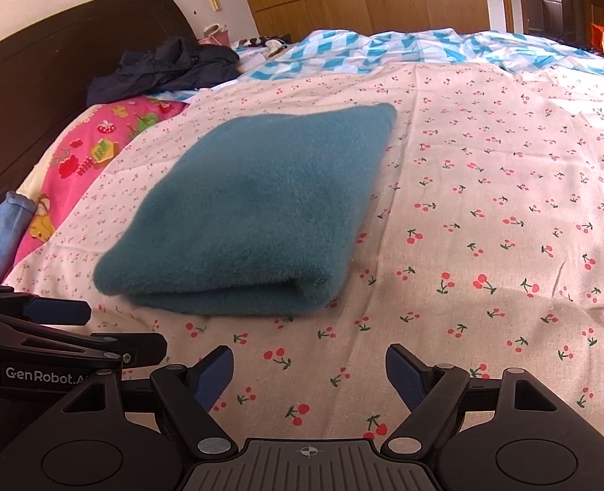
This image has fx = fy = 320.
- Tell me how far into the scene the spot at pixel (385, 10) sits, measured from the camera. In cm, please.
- 169.9 cm.
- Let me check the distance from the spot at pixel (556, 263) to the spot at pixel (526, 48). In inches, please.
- 30.0 in.
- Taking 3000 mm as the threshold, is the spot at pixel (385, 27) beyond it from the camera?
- No.
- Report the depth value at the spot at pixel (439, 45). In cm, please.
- 64.4 cm.
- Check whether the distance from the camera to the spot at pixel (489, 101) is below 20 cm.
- No.
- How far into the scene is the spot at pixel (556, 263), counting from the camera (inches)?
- 7.4 in.
